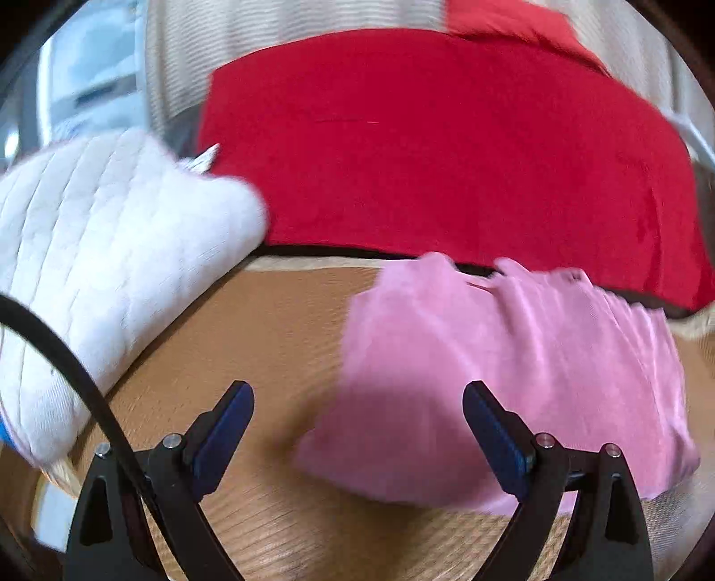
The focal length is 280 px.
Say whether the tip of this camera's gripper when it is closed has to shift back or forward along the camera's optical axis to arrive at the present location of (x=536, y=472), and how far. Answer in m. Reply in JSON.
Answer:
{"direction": "back", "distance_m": 0.076}

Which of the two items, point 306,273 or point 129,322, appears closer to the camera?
point 129,322

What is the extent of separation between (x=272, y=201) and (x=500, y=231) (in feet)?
1.473

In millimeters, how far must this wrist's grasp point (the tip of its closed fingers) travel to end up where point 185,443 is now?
84

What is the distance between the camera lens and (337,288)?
1.260 ft

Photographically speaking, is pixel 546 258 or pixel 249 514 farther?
pixel 546 258

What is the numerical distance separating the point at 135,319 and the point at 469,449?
385 mm

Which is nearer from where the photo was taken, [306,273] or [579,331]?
[579,331]

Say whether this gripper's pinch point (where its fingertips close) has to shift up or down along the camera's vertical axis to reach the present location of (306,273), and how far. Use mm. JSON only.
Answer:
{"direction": "up", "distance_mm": 87}

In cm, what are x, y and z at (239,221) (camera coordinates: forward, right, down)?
(42.8, -20.3, -14.8)

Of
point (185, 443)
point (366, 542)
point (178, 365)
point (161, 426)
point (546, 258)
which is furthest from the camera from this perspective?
point (546, 258)

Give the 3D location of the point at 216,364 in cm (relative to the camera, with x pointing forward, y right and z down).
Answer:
(28.9, -16.5, 6.9)

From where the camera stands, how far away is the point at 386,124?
1.477ft

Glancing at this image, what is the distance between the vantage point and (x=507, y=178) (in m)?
0.406

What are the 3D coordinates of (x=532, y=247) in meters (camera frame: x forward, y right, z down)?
(0.408, 0.313, -0.105)

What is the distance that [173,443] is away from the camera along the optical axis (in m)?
0.065

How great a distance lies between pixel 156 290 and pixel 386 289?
29.7cm

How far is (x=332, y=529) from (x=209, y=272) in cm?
37.7

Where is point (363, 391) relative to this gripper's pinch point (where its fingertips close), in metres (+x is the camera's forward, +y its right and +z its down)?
(0.082, 0.006, 0.034)

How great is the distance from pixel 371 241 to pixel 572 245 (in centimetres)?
38.5

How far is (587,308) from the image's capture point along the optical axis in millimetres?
237

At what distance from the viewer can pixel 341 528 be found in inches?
6.29

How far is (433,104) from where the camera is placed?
420 millimetres

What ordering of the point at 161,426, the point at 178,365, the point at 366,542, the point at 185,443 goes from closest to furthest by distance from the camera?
1. the point at 185,443
2. the point at 366,542
3. the point at 161,426
4. the point at 178,365

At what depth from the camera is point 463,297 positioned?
286 millimetres

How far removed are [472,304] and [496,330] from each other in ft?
0.135

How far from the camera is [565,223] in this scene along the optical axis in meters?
0.379
